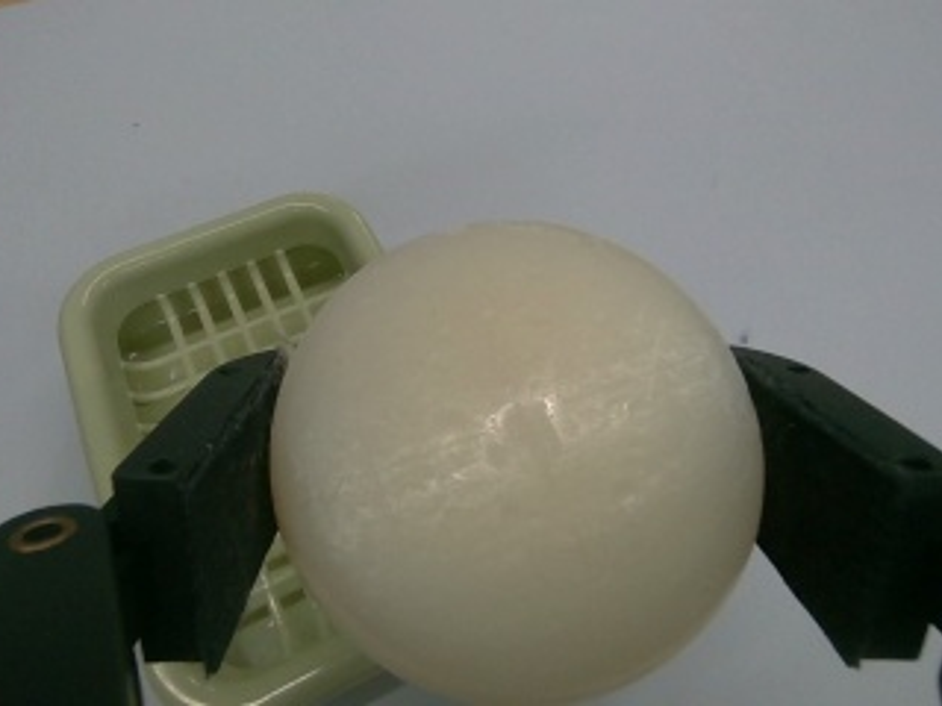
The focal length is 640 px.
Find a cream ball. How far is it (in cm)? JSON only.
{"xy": [519, 460], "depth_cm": 7.1}
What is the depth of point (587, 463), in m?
0.071
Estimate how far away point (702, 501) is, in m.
0.073
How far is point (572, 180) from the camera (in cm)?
22.8
